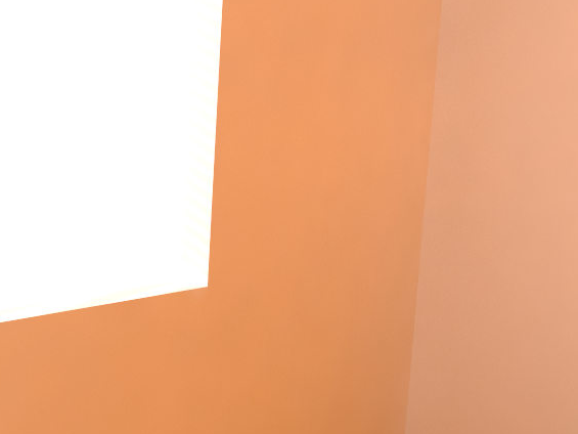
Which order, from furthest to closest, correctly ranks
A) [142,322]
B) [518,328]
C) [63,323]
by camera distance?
[518,328]
[142,322]
[63,323]

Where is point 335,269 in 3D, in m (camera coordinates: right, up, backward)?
(0.15, -0.17, -2.94)

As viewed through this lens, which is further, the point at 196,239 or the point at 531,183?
the point at 531,183

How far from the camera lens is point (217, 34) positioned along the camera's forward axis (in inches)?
94.4

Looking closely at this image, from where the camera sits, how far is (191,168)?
2.48 metres

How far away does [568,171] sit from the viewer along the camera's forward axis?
9.81 ft

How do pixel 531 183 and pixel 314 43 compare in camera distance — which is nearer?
pixel 314 43

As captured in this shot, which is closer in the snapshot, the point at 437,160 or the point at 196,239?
the point at 196,239

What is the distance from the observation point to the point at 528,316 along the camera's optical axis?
3108 mm

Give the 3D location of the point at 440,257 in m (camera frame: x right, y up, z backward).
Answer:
(0.56, -0.15, -3.31)

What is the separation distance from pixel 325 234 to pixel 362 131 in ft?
1.21

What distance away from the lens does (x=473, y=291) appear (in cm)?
324

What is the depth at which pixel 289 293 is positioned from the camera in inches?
109

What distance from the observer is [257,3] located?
2487 mm

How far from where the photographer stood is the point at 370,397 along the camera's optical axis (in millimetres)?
3220

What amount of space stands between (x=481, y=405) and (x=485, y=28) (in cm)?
135

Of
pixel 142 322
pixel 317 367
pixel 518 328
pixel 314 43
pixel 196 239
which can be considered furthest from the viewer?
pixel 518 328

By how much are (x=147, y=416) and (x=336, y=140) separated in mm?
1036

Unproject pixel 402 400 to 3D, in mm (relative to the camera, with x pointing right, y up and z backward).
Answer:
(430, -696, -3405)

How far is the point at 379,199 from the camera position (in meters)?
3.09

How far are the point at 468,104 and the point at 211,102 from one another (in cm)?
116

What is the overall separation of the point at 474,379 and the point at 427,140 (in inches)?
34.9

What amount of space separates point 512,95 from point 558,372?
0.96 m
